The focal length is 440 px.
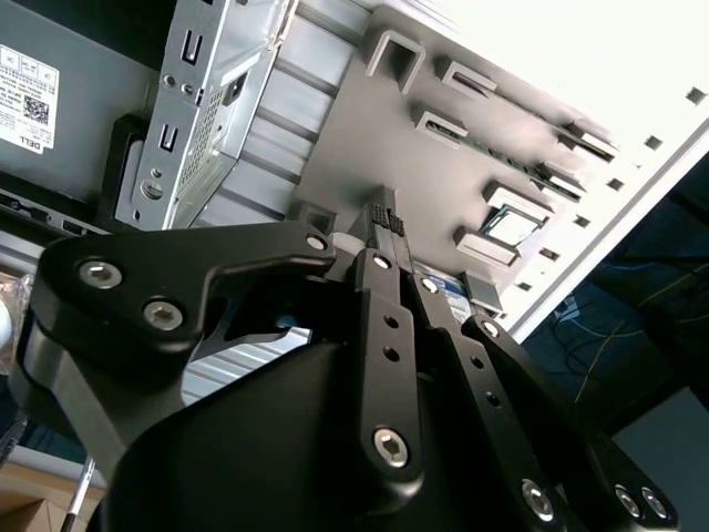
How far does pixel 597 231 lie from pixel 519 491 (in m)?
0.379

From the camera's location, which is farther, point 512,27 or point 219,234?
point 512,27

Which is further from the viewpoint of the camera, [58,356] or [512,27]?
[512,27]

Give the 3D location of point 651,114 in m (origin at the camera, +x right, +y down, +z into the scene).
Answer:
(0.228, -0.114, 0.330)

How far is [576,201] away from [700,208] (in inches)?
43.97

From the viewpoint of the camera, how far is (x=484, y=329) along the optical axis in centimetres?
12.0

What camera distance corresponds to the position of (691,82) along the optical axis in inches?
12.48

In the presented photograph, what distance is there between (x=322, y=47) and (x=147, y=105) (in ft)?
0.554

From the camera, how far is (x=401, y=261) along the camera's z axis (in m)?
0.139

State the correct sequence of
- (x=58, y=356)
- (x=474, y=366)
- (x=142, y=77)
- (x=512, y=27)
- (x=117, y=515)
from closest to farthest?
(x=117, y=515), (x=58, y=356), (x=474, y=366), (x=142, y=77), (x=512, y=27)

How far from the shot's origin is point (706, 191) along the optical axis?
117.4cm

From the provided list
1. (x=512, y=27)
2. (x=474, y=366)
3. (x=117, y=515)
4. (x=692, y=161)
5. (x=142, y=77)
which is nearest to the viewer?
(x=117, y=515)

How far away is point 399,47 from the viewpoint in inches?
11.53

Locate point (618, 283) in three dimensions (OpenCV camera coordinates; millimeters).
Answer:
(833, 61, 1364)

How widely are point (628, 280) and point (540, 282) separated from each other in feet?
3.811

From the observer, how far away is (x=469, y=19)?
0.983ft

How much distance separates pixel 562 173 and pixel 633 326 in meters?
1.392

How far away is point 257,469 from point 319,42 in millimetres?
314

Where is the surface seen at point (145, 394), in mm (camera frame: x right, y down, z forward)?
(-33, 21, 70)

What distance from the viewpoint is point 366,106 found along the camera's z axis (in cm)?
33.1

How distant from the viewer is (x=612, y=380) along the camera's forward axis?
1616 mm

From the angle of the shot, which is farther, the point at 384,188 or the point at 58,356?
the point at 384,188

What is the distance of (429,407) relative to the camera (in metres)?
0.088
